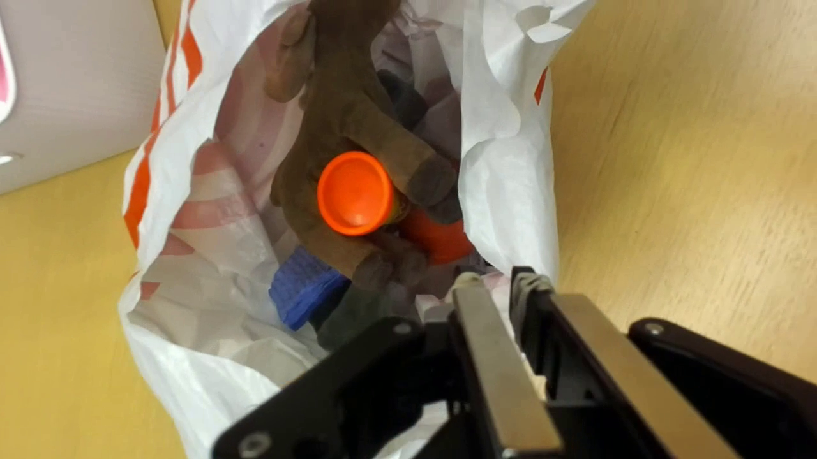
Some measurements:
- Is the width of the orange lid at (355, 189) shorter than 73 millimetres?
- yes
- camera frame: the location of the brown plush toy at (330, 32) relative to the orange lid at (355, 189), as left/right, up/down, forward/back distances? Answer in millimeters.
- left 17 millimetres / up 96 millimetres / forward 9 millimetres
